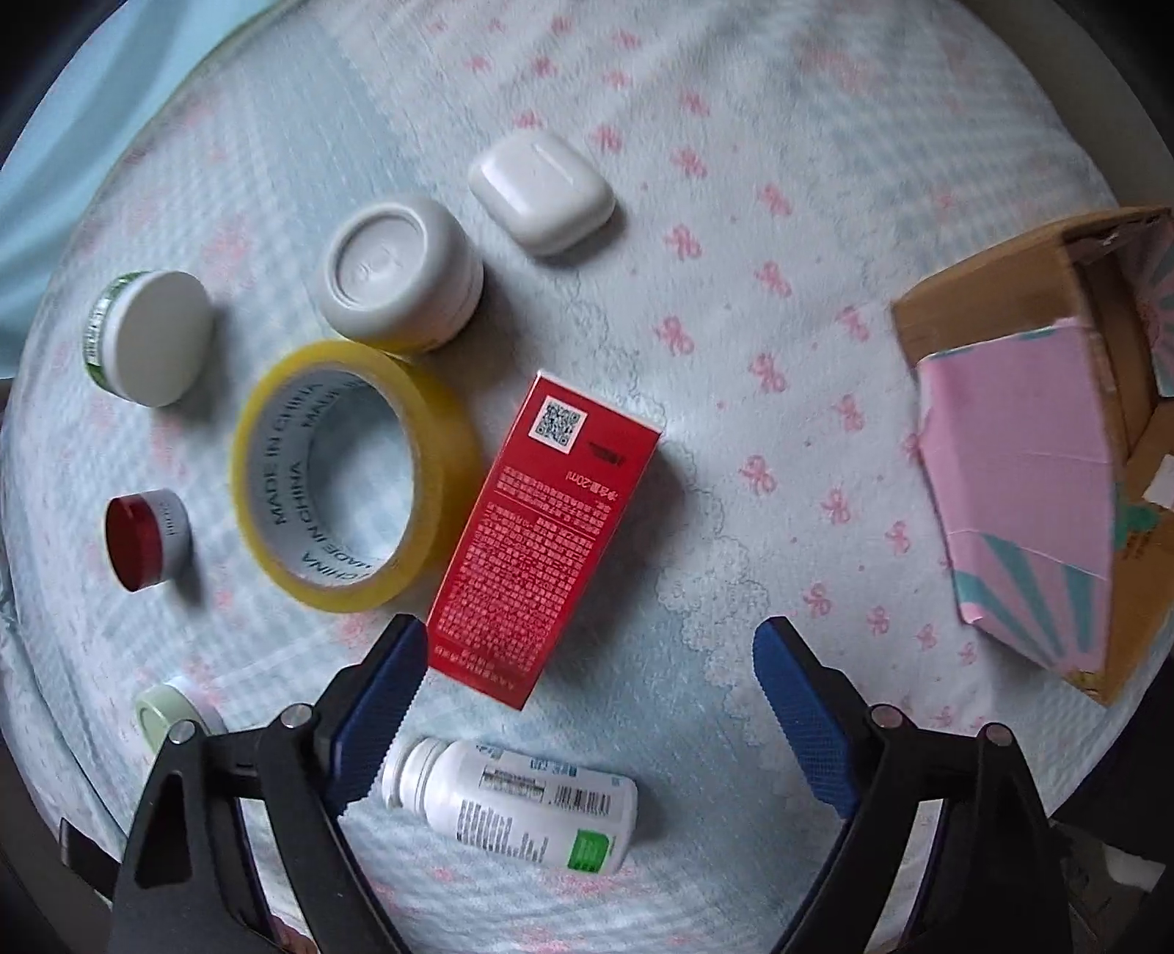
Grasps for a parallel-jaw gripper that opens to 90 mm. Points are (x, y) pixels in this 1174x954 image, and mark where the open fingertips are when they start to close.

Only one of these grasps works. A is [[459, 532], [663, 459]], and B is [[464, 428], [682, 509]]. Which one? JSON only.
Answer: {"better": "B", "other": "blocked"}

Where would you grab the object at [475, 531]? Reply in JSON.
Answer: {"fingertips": [[481, 462], [621, 558]]}

